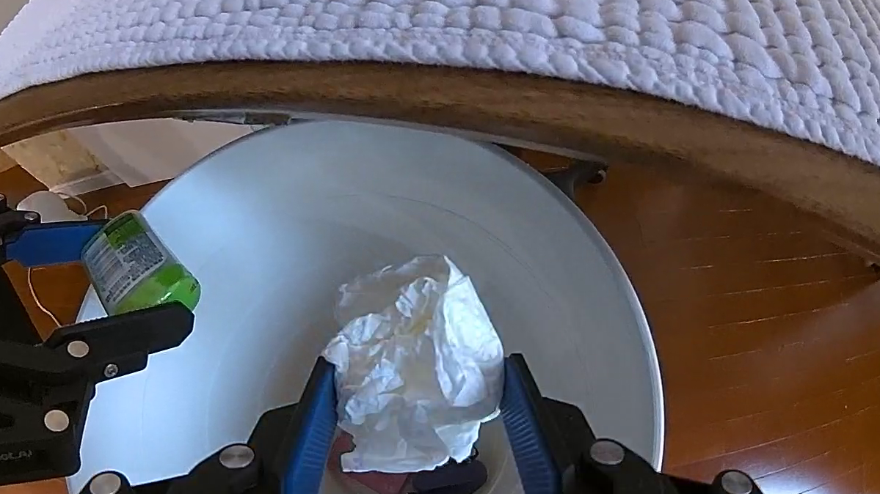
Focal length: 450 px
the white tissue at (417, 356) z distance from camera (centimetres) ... 10
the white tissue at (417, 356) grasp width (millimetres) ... 41
